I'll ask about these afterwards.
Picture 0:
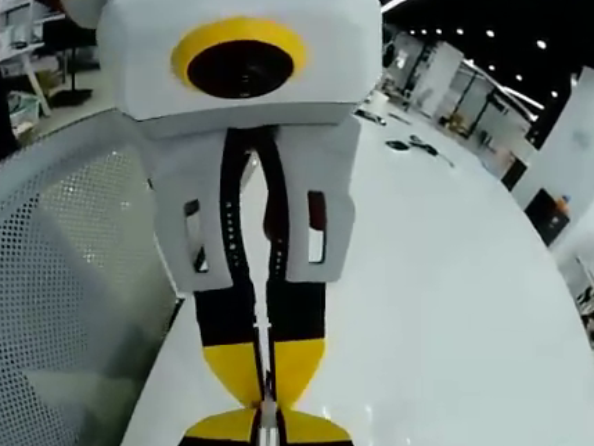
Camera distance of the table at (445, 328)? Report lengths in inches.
Close to 13.2 in.

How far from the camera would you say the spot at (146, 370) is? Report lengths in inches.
Looks like 7.6 in.

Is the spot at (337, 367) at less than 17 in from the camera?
Yes.

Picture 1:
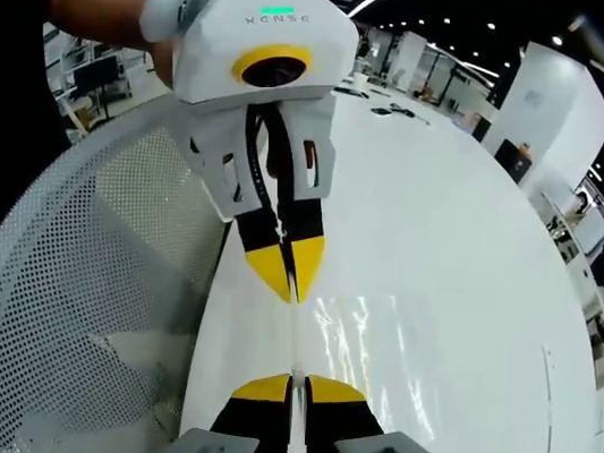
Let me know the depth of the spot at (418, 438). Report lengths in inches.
Somewhere near 5.4 in.

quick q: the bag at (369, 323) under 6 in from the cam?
No.

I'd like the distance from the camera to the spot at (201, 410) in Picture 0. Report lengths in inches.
It's 6.9 in away.

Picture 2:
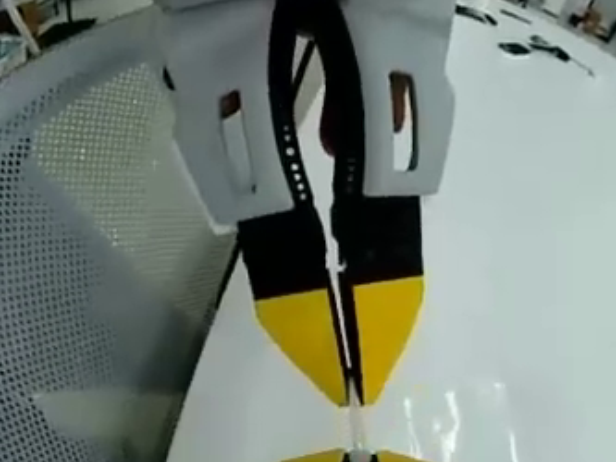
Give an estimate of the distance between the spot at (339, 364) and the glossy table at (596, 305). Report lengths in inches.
11.4 in

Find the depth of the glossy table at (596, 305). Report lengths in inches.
It's 10.7 in away.

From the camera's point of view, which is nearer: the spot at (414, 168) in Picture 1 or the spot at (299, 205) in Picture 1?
The spot at (299, 205) in Picture 1 is closest.

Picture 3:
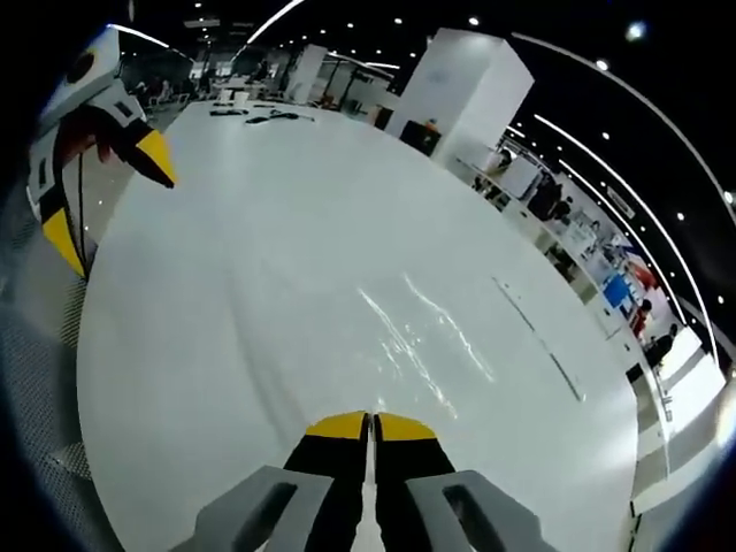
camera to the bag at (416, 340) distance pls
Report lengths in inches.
Maybe 9.4 in.

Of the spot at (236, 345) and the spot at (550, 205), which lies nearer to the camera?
That's the spot at (236, 345).

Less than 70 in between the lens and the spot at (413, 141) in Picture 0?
Yes.

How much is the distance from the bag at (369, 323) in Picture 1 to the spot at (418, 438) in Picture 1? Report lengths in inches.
Roughly 5.4 in in a straight line.

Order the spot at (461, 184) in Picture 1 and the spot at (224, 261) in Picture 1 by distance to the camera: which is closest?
It looks like the spot at (224, 261) in Picture 1 is nearer.

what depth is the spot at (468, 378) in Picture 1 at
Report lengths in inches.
Around 7.4 in.

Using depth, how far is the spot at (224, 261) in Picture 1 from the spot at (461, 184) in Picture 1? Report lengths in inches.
roughly 24.3 in

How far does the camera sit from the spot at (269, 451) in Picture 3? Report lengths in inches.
4.9 in.

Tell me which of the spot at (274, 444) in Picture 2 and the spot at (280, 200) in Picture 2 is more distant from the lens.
My answer is the spot at (274, 444) in Picture 2.

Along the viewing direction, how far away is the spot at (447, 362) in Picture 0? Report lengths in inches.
Depth: 11.6 in.

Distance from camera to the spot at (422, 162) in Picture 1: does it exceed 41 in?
No.

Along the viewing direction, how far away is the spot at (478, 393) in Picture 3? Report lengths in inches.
Depth: 8.7 in.

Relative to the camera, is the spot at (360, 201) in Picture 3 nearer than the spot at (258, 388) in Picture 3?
No.

